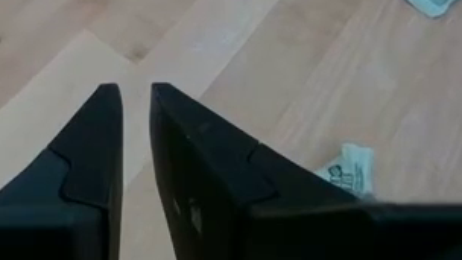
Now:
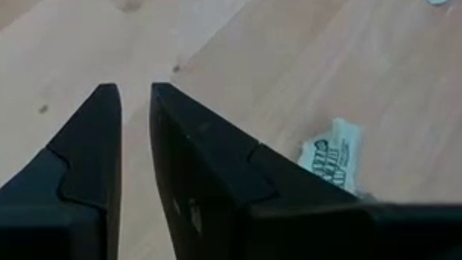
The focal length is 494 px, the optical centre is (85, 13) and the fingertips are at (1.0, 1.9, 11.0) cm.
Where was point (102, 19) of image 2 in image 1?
[110, 69]
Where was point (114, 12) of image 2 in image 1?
[122, 62]
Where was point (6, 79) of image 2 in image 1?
[26, 139]
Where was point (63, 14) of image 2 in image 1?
[73, 69]
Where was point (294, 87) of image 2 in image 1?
[301, 116]
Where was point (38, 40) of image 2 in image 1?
[53, 97]
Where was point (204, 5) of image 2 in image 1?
[206, 45]
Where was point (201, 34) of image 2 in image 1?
[206, 74]
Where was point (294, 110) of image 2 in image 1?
[304, 139]
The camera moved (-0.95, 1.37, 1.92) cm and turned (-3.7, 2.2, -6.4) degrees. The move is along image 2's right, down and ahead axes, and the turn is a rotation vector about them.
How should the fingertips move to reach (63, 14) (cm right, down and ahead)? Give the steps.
In image 1: (73, 69)
Lens distortion: small
With the camera's turn undone = (73, 69) rotated by (3.7, -2.2, 6.4) degrees = (50, 34)
Parallax in y = 34 - 14 = 20 px
Pixels from centre = 34 - 13 = 21 px
Depth = (focal length * move down - pixels from centre * move ahead) / parallax = (494 * 1.37 - 21 * 1.92) / 20 = (676.78 - 40.32) / 20 = 636.46 / 20 = 31.8 cm
Right of the camera = (x - centre x) * depth / focal length = (63 - 85) * 31.8 / 494 = -1.4 cm
Down from the camera = (y - centre y) * depth / focal length = (14 - 13) * 31.8 / 494 = 0.1 cm
Offset = (right, down, depth) - fingertips = (-1.4, 0.1, 31.8) - (1.0, 1.9, 11.0) = (-2.4, -1.8, 20.8) cm
Between the fingers? no
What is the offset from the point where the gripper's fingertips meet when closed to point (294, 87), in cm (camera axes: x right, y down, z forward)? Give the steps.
In image 1: (301, 116)
Lens distortion: small
With the camera's turn undone = (301, 116) rotated by (3.7, -2.2, 6.4) degrees = (266, 103)
Parallax in x = 266 - 294 = -28 px
Pixels from centre = 266 - 85 = 181 px
Depth = (focal length * move right - pixels from centre * move ahead) / parallax = (494 * (-0.95) - 181 * 1.92) / (-28) = (-469.3 - 347.52) / (-28) = -816.82 / (-28) = 29.2 cm
Right of the camera = (x - centre x) * depth / focal length = (294 - 85) * 29.2 / 494 = 12.4 cm
Down from the camera = (y - centre y) * depth / focal length = (87 - 13) * 29.2 / 494 = 4.4 cm
Offset = (right, down, depth) - fingertips = (12.4, 4.4, 29.2) - (1.0, 1.9, 11.0) = (11.4, 2.5, 18.2) cm
Between the fingers? no
